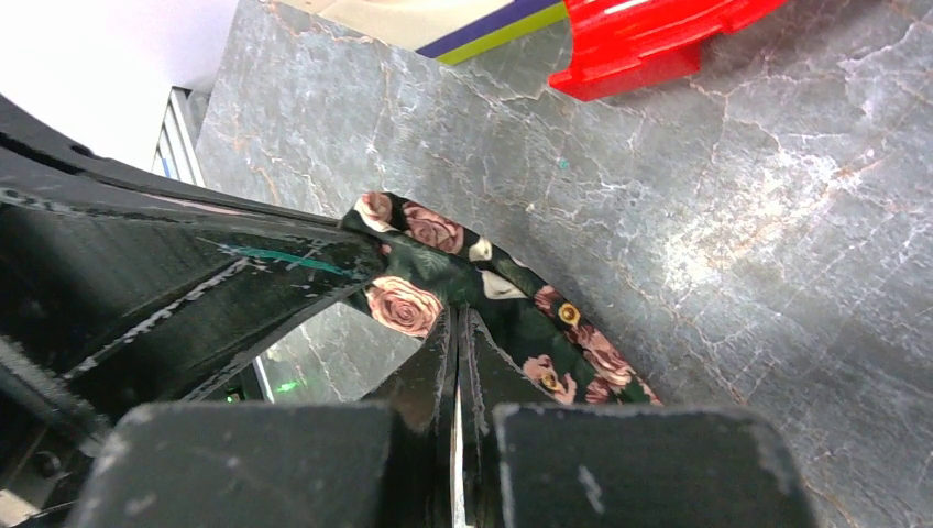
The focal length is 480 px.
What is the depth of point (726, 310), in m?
0.121
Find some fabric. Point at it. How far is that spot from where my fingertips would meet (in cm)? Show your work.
Where the fingertips would meet: pixel (459, 319), depth ≈ 15.0 cm
Fabric: pixel (448, 268), depth ≈ 13.7 cm
Forward = object depth − fingertip depth = 13.7 − 15.0 = -1.3 cm
Right of the fingertips ≈ -0.3 cm
Down from the fingertips ≈ -1.6 cm
Distance = √(forward² + right² + down²) = √((-1.3)² + (-0.3)² + (-1.6)²) = 2.1 cm
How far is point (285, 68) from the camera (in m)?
0.286
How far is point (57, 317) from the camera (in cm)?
11.1
